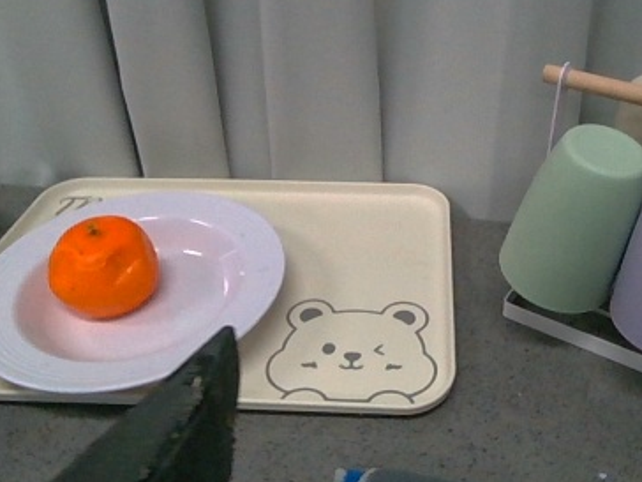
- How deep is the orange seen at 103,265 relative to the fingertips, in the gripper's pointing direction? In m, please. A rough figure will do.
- 0.32 metres
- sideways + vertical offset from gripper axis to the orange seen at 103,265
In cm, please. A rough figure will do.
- left 21 centimetres / down 22 centimetres
